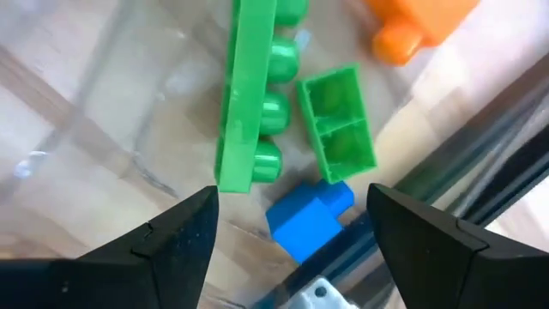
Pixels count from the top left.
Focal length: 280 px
### distance from fingertips to the blue brick at (309, 218), in inches? Return JSON.
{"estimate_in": 3.0}

### distance from fingertips to the long green studded brick at (250, 99), in inches? Return JSON.
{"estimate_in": 2.7}

### distance from fingertips to the orange brick at (418, 24), in inches? Return JSON.
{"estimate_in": 5.1}

### distance from fingertips to the small hollow green brick at (340, 125), in inches? Return JSON.
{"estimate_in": 2.7}

